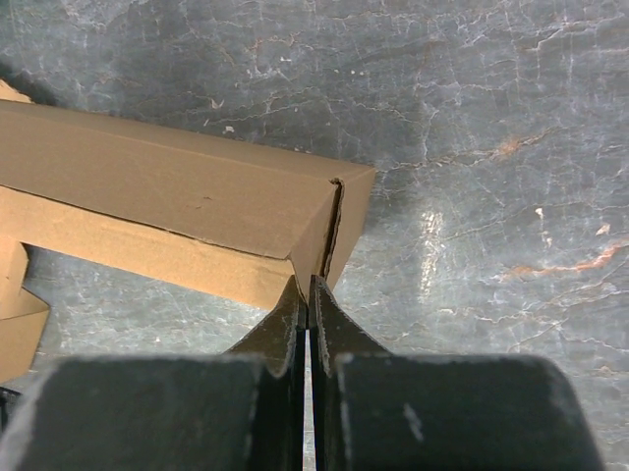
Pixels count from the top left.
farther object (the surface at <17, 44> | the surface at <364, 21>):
The surface at <17, 44>.
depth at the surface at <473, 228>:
31.3 cm.
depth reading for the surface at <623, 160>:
28.0 cm.
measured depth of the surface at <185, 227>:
14.5 cm.
